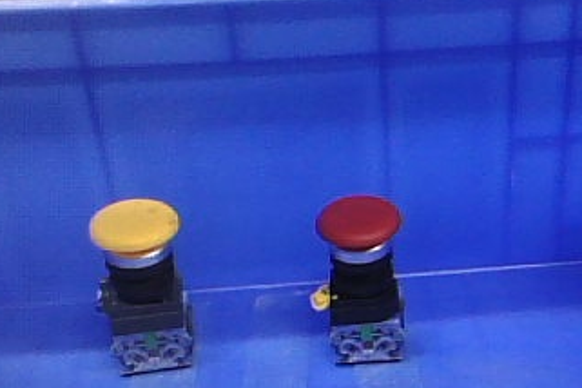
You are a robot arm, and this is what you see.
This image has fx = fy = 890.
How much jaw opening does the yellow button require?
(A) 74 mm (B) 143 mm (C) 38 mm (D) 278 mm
C
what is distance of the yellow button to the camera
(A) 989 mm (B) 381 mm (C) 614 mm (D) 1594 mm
B
